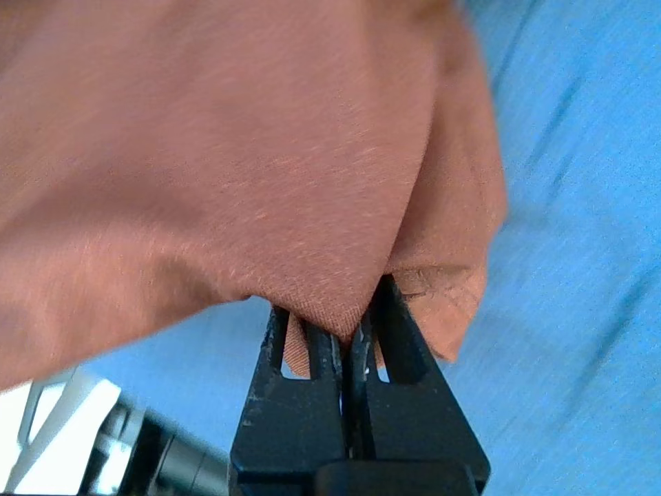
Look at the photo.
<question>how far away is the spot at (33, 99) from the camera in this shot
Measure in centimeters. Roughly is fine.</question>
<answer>18</answer>
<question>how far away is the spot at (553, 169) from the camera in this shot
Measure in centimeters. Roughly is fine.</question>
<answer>20</answer>
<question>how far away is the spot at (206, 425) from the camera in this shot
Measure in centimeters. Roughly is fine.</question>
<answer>22</answer>
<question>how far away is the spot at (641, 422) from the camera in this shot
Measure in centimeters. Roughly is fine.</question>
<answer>21</answer>
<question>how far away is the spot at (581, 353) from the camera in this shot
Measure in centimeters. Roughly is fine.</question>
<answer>21</answer>
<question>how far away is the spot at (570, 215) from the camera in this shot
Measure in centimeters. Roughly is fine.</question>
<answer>20</answer>
